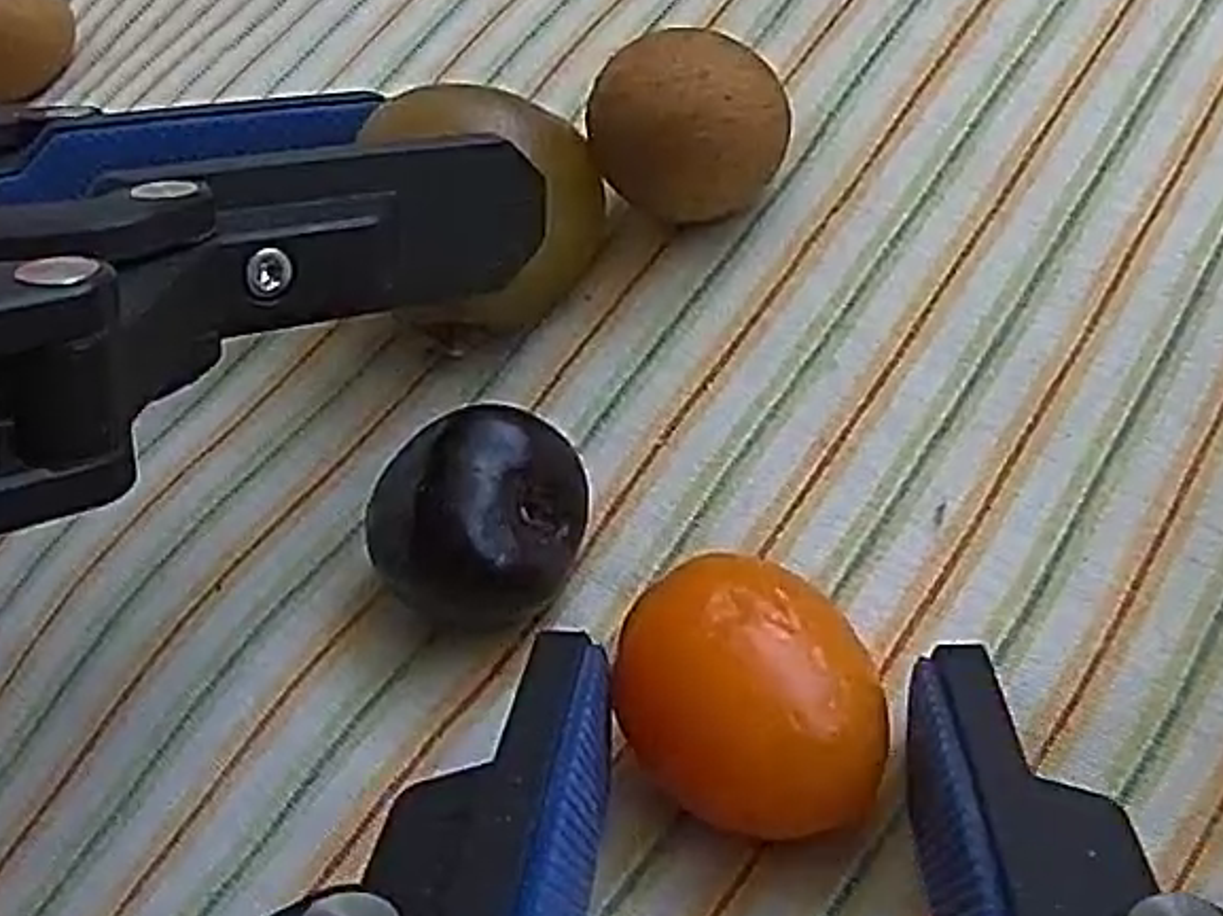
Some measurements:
If some code reports x(the dark plum at pixel (477,518)) < x(the small orange fruit at pixel (749,724)) for this photo, which way across the image, left or right, does its x-axis run?
right
From the camera's view, to catch the dark plum at pixel (477,518) before it topples sideways into the small orange fruit at pixel (749,724), put the support on its left or right side?
right
